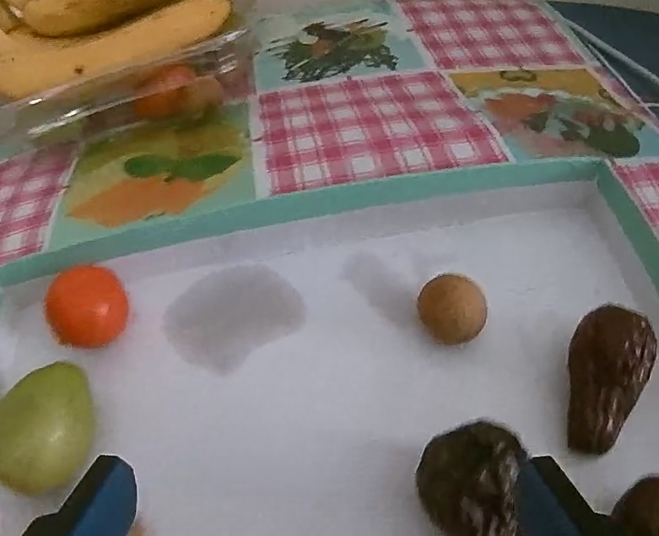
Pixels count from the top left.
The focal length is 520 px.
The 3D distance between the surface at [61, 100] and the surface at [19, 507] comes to 21.8 centimetres.
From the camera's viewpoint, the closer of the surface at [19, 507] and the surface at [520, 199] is the surface at [19, 507].
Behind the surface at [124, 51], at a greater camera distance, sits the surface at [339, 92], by 5.6 centimetres.
